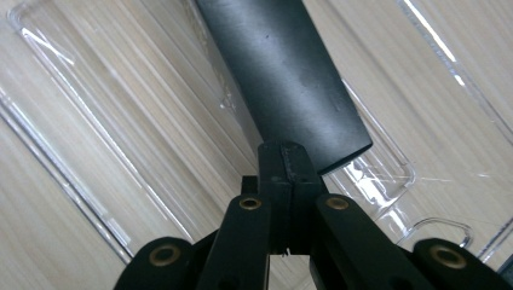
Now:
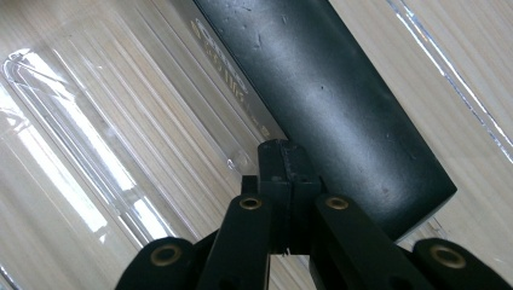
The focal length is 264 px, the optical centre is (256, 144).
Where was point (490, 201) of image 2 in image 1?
[450, 139]
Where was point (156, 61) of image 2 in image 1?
[152, 14]
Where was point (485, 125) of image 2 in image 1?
[445, 74]
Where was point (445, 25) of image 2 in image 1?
out of view
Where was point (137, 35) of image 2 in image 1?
out of view
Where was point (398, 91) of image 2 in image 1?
[369, 44]
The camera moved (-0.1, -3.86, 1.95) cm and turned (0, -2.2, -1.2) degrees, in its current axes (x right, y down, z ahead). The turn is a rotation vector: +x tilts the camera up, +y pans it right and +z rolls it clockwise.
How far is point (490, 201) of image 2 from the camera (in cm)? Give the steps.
Same point in image 1: (450, 139)
Lens distortion: small
With the camera's turn undone = (450, 139) rotated by (0, 2.2, 1.2) degrees = (466, 143)
Shift in y = 143 - 201 = -58 px
Pixels from centre = 143 - 144 = -1 px
Depth = (focal length * move down - pixels from centre * move ahead) / shift = (264 * (-3.86) - (-1) * 1.95) / (-58) = (-1019.04 - (-1.95)) / (-58) = -1017.09 / (-58) = 17.5 cm
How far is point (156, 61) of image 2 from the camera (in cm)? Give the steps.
Same point in image 1: (152, 14)
Lens distortion: small
With the camera's turn undone = (152, 14) rotated by (0, 2.2, 1.2) degrees = (166, 14)
Shift in y = 14 - 61 = -47 px
Pixels from centre = 14 - 144 = -130 px
Depth = (focal length * move down - pixels from centre * move ahead) / shift = (264 * (-3.86) - (-130) * 1.95) / (-47) = (-1019.04 - (-253.5)) / (-47) = -765.54 / (-47) = 16.3 cm
